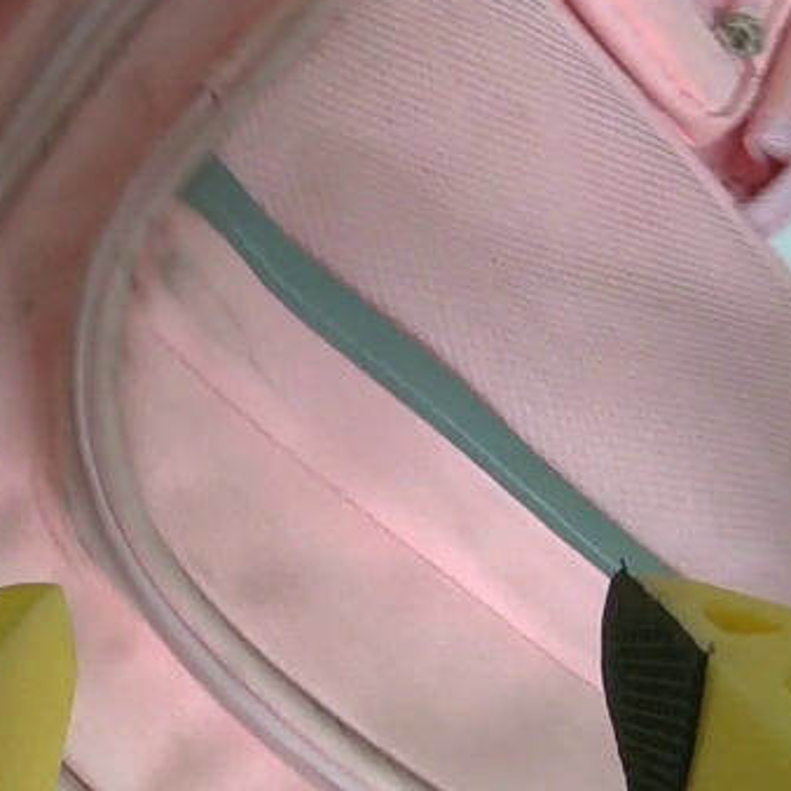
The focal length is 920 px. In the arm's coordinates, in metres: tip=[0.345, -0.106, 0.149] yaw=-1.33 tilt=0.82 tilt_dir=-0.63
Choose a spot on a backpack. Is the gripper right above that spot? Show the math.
Backpack: pixel (391, 186)
Where the gripper would land: (196, 563)
Error right in the image ≈ 0.049 m
Error up in the image ≈ 0.055 m
Image right, in the arm's axes = (cos(yaw), sin(yaw)) = (cos(-1.33), sin(-1.33)) = (0.238, -0.971)
Image up, in the arm's axes = (-sin(yaw), cos(yaw)) = (0.971, 0.238)
Move = error right · image right + error up · image up = 0.049 · (0.238, -0.971) + 0.055 · (0.971, 0.238) = (0.065, -0.034) m
Goal = tip + move = (0.345, -0.106) + (0.065, -0.034) = (0.410, -0.140) m
Length of the move = √(0.065² + (-0.034)²) = 0.073 m
Lined up (within 0.02 m)? 0.073 ≥ 0.02, so no
